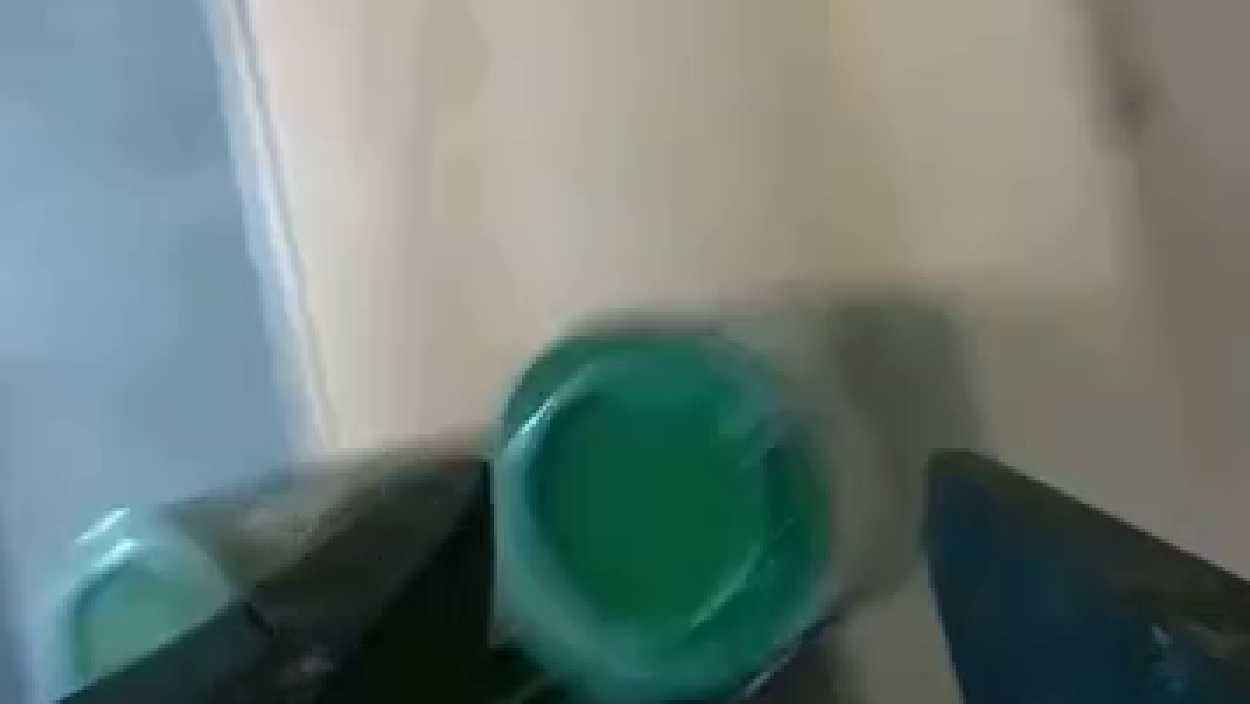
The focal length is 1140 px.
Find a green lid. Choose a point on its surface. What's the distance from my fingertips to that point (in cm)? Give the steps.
Where the fingertips would meet: pixel (719, 501), depth ≈ 11.0 cm
Green lid: pixel (663, 520), depth ≈ 13.2 cm
Ahead = object depth - fingertip depth = 13.2 - 11.0 = 2.2 cm
Right of the fingertips ≈ -0.4 cm
Down from the fingertips ≈ 0.6 cm
Distance = sqrt(ahead^2 + right^2 + down^2) = sqrt(2.2^2 + (-0.4)^2 + 0.6^2) = 2.3 cm
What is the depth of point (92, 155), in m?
1.614
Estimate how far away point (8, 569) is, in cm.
171.5
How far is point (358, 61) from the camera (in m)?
0.281
